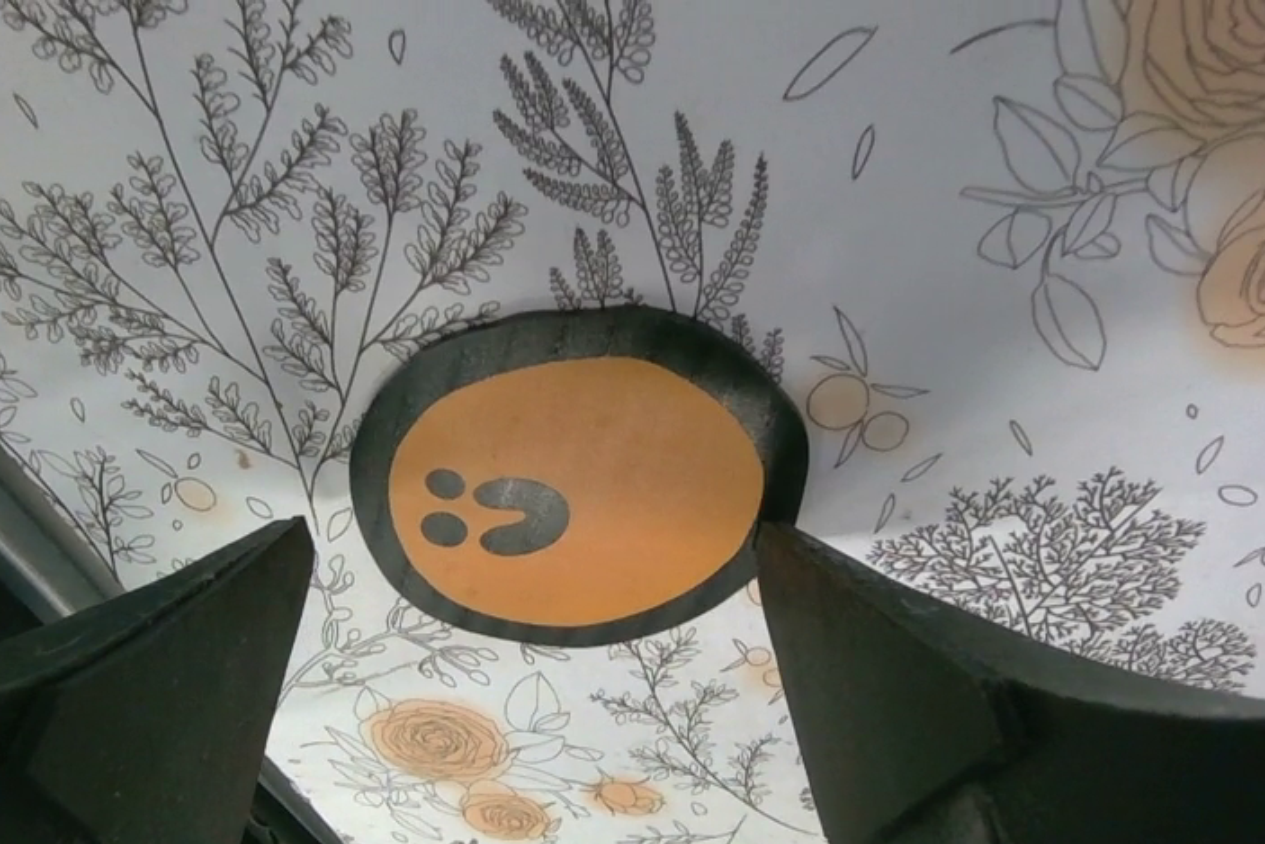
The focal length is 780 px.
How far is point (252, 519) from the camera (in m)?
0.167
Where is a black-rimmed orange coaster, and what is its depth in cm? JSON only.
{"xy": [583, 441], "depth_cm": 14.3}
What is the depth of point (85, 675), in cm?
7.6
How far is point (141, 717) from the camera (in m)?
0.086
